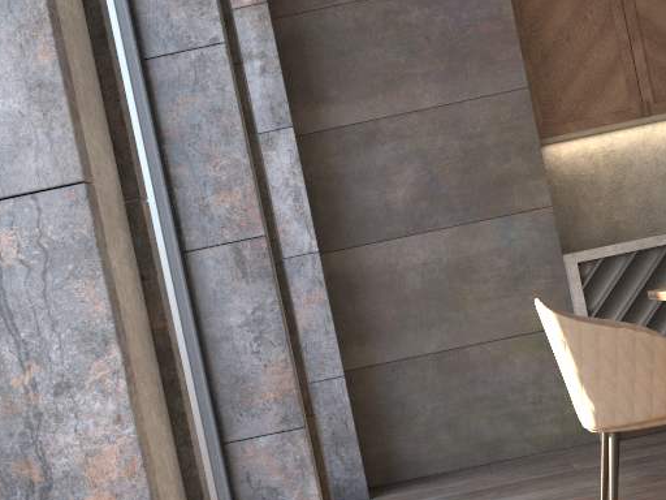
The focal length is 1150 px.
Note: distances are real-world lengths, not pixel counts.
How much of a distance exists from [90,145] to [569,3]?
4.47 m

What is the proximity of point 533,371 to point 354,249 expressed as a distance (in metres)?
1.09

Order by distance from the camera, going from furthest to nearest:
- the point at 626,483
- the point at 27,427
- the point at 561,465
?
the point at 561,465, the point at 626,483, the point at 27,427

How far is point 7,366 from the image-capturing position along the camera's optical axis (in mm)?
1638

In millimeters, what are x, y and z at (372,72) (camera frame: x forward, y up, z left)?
(5785, 883, -201)

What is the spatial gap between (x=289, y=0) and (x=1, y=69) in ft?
14.1

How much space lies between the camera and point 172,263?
11.5 feet

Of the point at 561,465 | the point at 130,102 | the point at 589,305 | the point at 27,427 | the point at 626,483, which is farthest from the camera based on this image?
the point at 589,305

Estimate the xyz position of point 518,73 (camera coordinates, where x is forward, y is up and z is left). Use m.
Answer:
(5.73, 0.87, -0.92)

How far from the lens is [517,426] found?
5.69 m

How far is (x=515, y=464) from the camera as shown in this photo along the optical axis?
5531mm

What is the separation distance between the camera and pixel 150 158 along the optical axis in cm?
351

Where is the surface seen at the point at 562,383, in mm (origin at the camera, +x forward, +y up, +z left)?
(5675, -667, -1149)

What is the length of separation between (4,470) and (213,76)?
2.11m

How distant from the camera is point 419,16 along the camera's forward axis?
5.77 meters

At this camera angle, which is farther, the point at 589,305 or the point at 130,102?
the point at 589,305

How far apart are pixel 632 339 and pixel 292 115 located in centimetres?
277

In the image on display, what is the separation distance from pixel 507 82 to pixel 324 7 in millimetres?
990

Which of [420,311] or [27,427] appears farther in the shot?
[420,311]

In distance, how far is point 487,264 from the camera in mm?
5718

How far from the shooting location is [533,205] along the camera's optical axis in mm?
5709

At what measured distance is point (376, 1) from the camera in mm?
5793
